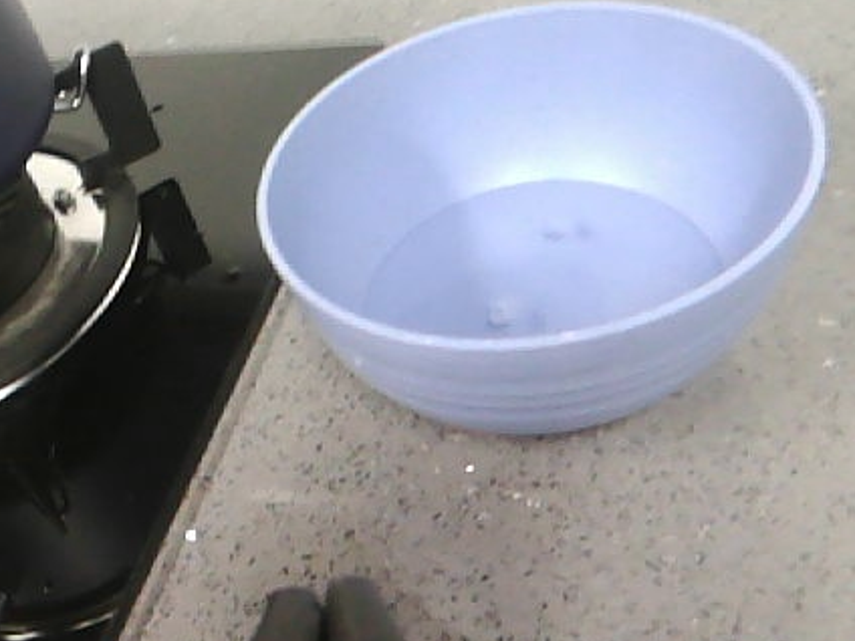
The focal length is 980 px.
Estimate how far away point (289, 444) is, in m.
0.313
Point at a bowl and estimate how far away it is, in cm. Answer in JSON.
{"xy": [535, 212], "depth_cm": 33.1}
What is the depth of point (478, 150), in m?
0.326
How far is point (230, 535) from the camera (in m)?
0.294
